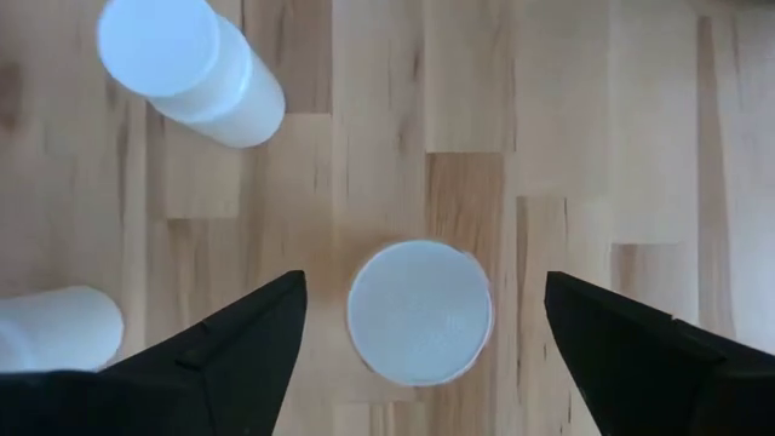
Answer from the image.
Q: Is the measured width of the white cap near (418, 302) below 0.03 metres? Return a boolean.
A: False
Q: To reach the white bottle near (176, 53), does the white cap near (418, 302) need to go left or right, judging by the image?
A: left
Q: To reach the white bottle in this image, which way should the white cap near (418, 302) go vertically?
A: up
